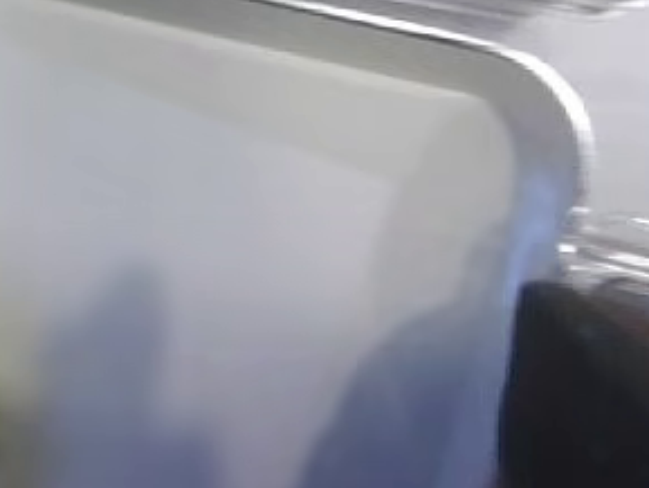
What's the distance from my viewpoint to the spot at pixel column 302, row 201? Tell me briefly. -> Approximately 275 millimeters.
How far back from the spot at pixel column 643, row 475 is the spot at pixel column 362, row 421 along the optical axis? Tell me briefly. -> Depth difference is 188 millimeters.
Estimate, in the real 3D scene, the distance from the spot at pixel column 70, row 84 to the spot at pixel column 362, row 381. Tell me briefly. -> Looks like 104 millimeters.
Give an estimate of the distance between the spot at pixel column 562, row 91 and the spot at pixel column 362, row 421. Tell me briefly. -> My estimate is 95 millimeters.
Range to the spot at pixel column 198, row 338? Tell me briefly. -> Approximately 278 millimeters.
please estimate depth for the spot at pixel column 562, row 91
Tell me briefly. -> The camera is 252 millimeters from the spot at pixel column 562, row 91.
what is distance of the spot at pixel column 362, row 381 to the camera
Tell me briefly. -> The depth is 280 millimeters.
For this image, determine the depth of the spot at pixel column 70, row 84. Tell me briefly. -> Roughly 271 millimeters.
